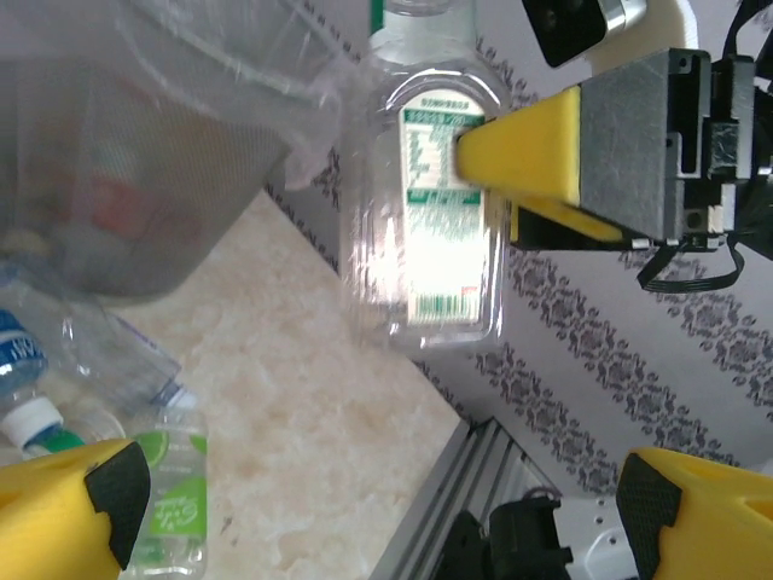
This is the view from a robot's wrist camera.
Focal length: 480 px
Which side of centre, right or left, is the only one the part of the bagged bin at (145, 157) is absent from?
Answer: right
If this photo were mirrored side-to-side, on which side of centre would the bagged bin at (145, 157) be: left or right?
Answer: right
